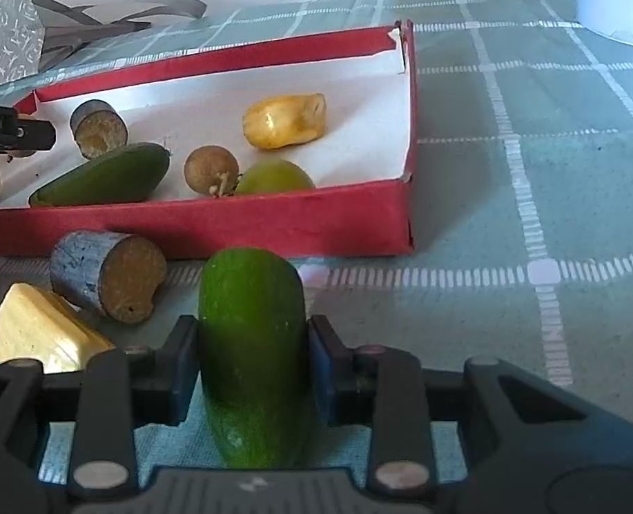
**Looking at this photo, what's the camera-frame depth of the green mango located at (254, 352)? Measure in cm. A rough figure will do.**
Its depth is about 12 cm.

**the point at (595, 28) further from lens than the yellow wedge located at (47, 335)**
Yes

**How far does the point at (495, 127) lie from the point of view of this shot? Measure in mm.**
It's roughly 273 mm from the lens.

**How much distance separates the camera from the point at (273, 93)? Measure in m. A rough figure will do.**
Estimated at 0.34 m.

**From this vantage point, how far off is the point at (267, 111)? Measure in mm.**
Roughly 269 mm from the viewpoint.

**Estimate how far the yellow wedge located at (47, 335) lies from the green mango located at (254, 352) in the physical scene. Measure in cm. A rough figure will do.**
They're about 9 cm apart.

